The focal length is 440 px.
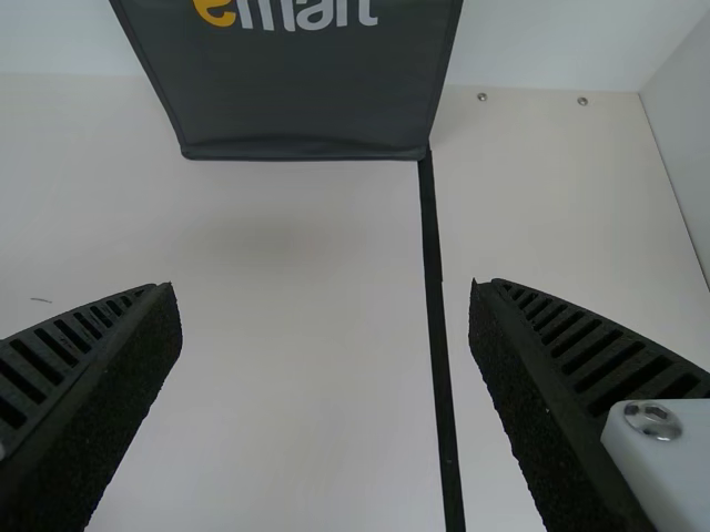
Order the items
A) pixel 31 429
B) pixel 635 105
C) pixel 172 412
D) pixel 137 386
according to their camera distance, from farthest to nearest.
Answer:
pixel 635 105 → pixel 172 412 → pixel 137 386 → pixel 31 429

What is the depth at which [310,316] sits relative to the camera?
17.67 inches

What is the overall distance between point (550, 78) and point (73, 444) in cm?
66.7

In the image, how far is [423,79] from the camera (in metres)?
0.428

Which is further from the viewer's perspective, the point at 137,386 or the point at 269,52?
the point at 269,52

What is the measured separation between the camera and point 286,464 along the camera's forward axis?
0.389 meters

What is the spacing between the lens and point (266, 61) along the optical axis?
39.2cm

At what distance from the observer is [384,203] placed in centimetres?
51.1

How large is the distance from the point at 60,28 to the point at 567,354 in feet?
2.158

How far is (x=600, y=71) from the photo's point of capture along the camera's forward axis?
0.575 meters

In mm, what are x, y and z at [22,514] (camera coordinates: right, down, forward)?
(-48, 36, 63)

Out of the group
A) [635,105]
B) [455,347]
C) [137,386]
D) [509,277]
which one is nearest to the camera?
[137,386]

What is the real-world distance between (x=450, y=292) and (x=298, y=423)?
0.205m

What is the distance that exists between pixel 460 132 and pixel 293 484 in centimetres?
45.0

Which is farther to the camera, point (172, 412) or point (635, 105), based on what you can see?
point (635, 105)

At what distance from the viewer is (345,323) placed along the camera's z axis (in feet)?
1.469

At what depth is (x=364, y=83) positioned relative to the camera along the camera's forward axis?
425 mm

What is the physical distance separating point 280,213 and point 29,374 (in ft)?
1.416

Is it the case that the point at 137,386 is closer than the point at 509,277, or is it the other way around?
the point at 137,386

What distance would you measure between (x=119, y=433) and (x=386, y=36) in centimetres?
38.1

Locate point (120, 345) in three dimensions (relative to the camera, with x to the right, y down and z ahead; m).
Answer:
(-0.047, 0.016, 0.086)

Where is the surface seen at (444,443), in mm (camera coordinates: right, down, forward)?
(82, 166, 403)

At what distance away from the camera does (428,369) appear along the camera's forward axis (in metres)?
0.431
